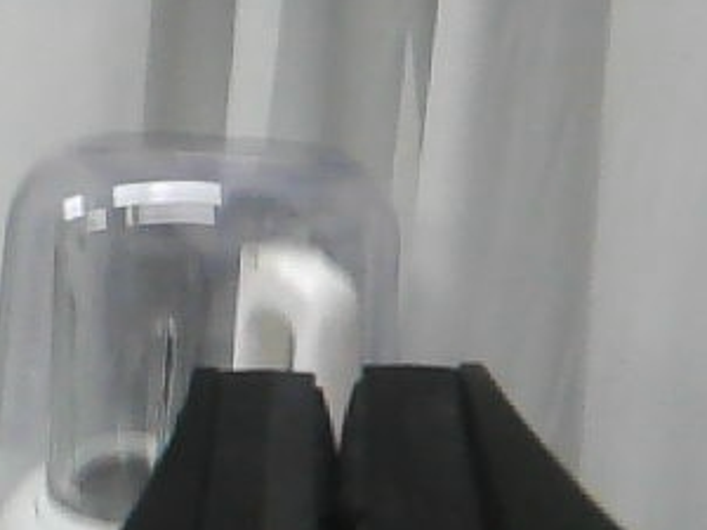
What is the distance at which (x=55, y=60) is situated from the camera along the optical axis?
0.66 m

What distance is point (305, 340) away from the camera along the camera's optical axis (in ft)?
1.74

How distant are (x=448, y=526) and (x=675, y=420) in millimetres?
659

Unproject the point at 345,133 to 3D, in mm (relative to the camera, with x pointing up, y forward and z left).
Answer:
(81, 707, 4)

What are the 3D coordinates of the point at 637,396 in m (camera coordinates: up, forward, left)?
(-0.079, 0.721, -0.172)

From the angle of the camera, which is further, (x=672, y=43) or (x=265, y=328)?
(x=672, y=43)

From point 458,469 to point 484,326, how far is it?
1.997ft

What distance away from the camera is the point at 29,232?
1.817 feet

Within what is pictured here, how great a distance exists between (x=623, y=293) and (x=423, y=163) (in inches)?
5.89

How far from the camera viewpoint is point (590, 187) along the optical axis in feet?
2.34

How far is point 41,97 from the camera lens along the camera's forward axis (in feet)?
2.18

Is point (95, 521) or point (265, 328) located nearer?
point (265, 328)

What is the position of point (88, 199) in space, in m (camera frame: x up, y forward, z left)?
(0.031, 0.550, 0.125)

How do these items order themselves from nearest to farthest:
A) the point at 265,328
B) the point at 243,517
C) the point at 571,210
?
1. the point at 243,517
2. the point at 265,328
3. the point at 571,210

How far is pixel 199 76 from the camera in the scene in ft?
2.26

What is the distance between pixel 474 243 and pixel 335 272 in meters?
0.16

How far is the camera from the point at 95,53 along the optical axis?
659 millimetres

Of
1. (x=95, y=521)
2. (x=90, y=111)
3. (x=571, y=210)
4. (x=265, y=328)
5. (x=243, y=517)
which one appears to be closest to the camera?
(x=243, y=517)

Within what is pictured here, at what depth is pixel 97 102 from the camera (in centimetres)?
66.4

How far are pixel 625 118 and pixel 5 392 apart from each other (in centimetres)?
38.8

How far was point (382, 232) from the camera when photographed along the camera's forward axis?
57.0 centimetres

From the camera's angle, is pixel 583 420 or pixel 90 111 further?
pixel 583 420

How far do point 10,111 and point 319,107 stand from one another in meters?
0.18
